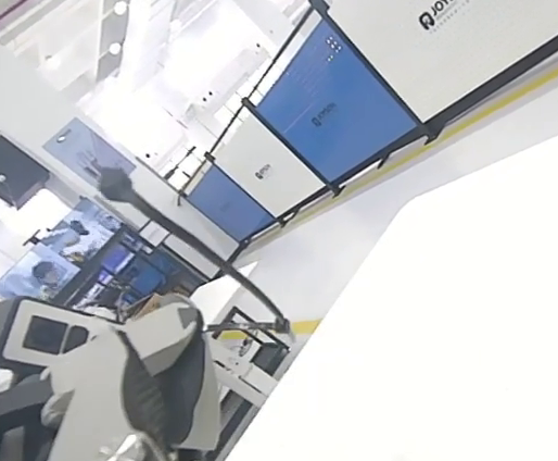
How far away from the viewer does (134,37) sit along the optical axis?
603.4cm

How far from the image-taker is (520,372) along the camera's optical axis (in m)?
0.294

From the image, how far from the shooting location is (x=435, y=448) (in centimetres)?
31.5

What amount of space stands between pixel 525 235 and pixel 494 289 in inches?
2.48

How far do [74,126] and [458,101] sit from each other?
3055mm

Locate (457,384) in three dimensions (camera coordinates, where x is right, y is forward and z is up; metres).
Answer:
(0.136, 0.341, -0.119)

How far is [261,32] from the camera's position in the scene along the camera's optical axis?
19.508ft

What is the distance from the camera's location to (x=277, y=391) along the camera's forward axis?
632mm

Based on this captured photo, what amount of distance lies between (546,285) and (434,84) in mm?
3007

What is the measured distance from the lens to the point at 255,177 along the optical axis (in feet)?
16.337

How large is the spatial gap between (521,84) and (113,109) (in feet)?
15.200

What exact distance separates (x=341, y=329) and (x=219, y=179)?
15.392ft

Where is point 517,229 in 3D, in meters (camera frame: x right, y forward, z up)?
(0.223, 0.418, 0.002)

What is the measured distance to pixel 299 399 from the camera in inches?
22.06

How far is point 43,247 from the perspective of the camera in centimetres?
477.8

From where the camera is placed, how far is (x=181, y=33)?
239.69 inches

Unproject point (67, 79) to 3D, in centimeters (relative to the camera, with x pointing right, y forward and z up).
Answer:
(-196.7, 603.7, 145.2)
